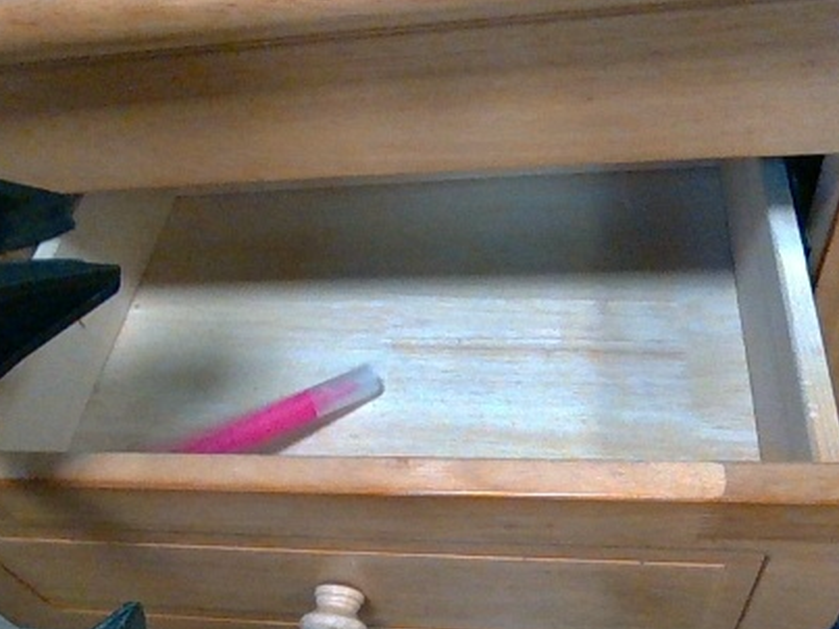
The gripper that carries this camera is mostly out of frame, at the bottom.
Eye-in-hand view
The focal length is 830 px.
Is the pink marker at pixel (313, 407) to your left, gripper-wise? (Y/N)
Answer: Y
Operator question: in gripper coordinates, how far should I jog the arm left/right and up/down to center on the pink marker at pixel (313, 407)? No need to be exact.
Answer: 5cm to the left and 11cm down
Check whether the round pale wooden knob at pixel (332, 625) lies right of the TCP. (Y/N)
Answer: N
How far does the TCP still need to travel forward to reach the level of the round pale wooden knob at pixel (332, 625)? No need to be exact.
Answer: roughly 14cm
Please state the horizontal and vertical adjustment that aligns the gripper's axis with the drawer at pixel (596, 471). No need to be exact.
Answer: 5cm to the right and 5cm down
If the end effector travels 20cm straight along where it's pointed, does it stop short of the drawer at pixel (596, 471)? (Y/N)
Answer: N
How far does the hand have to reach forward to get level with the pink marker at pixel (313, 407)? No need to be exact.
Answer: roughly 27cm
